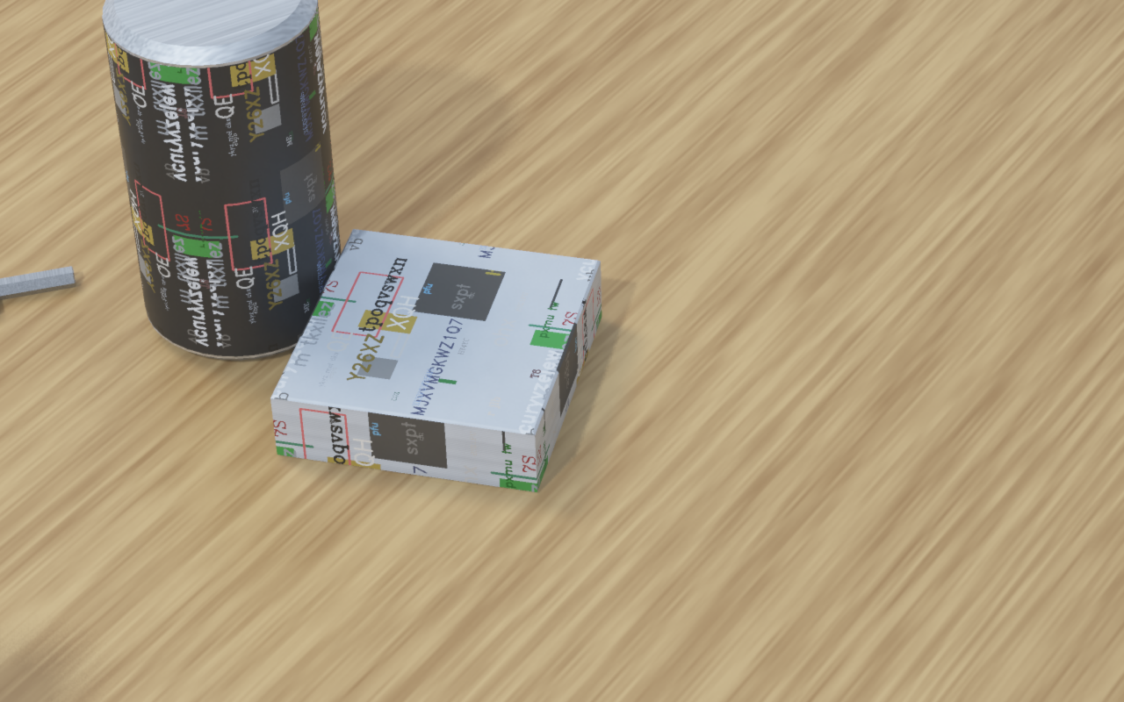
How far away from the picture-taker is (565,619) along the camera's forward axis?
86.2 cm

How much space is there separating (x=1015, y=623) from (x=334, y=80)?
0.359 metres

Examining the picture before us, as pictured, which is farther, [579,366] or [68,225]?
[68,225]

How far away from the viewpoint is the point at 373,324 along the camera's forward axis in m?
0.931

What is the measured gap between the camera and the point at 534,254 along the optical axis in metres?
0.956

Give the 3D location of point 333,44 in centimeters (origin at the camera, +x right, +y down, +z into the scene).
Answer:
(-8.5, -11.5, 109.9)

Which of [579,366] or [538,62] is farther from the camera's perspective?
[538,62]

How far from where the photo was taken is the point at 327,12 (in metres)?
1.116

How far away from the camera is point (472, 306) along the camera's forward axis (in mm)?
936

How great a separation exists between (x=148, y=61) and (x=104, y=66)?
214 millimetres

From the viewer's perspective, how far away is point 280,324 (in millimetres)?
947

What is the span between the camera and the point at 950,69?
3.530 feet

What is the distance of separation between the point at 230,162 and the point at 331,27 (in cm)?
21.5

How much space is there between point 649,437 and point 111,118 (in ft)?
0.861

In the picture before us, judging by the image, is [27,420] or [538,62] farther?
[538,62]

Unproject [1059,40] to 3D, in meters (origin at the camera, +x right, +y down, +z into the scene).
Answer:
(0.184, -0.115, 1.089)

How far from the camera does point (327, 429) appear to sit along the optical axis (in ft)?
2.979

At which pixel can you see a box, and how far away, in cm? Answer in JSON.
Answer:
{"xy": [439, 360], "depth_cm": 91.6}
